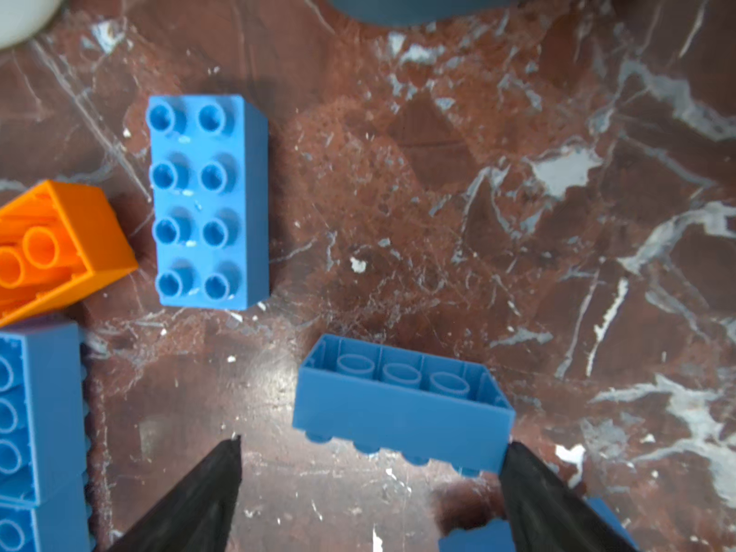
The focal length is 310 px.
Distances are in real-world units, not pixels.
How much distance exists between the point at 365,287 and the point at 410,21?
0.276ft

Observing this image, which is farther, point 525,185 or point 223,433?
point 223,433

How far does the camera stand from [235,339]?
127 millimetres

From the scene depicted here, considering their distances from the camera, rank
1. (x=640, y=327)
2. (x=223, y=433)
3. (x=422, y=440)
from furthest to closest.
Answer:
(x=223, y=433)
(x=640, y=327)
(x=422, y=440)

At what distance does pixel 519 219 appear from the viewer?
11.1 cm

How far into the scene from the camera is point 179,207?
0.10 meters

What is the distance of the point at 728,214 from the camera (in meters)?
0.10

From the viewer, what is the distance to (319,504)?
133 millimetres

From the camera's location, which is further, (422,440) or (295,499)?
(295,499)

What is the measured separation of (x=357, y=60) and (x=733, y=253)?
14.2cm

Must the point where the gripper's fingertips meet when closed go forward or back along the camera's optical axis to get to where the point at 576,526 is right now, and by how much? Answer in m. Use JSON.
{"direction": "back", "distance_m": 0.032}

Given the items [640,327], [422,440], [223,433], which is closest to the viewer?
[422,440]

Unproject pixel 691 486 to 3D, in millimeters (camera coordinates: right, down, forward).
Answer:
(122, 74, 118)

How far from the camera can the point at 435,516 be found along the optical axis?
0.13 m

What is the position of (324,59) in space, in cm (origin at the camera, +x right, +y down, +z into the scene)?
(-1.5, -7.2, 11.0)

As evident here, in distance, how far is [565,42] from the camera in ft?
0.34

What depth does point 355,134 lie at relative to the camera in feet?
0.37

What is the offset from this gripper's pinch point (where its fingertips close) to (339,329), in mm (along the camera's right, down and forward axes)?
(-9, -31, 28)

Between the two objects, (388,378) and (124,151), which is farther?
(124,151)

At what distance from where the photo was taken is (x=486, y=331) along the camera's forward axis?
117 mm

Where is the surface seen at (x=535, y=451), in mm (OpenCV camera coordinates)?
(65, 64, 121)

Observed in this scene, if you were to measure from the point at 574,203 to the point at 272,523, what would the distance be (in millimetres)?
172

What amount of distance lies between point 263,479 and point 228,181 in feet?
0.38

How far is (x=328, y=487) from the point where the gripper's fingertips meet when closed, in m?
0.05

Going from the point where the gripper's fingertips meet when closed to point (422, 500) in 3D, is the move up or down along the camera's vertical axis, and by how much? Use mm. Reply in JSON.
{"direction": "down", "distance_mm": 36}

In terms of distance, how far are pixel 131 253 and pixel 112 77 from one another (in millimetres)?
63

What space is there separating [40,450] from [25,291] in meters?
0.06
